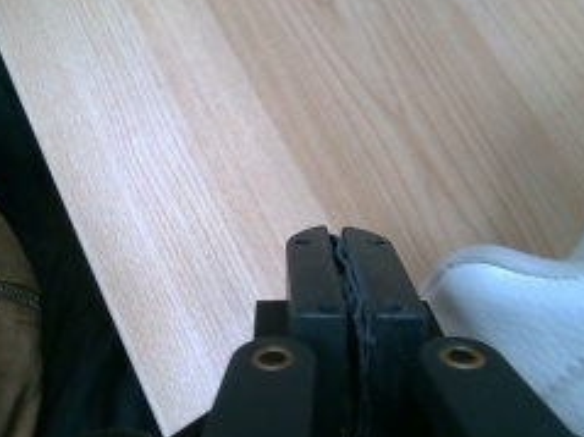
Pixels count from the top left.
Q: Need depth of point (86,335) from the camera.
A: 25.8 cm.
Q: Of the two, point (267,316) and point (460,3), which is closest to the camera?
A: Point (267,316).
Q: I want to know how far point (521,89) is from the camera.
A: 17.8 cm.
